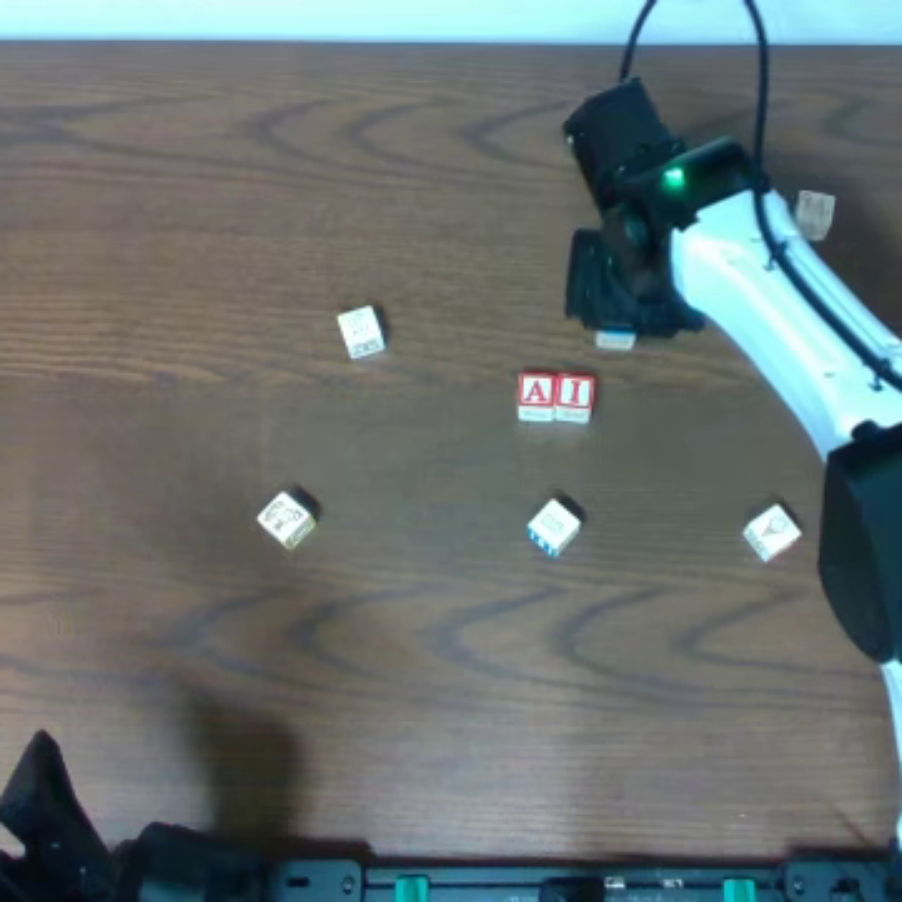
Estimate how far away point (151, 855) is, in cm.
69.1
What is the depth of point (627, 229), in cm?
64.9
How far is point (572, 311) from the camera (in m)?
0.816
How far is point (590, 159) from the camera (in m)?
0.732
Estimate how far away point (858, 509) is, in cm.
51.0
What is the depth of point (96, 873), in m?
0.514
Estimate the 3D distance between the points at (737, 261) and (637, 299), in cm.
17.8
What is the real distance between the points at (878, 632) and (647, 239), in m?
0.253
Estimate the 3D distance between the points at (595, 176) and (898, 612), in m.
0.349
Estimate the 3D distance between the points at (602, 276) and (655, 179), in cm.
16.9
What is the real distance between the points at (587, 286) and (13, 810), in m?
0.499
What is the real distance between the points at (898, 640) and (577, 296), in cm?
37.3
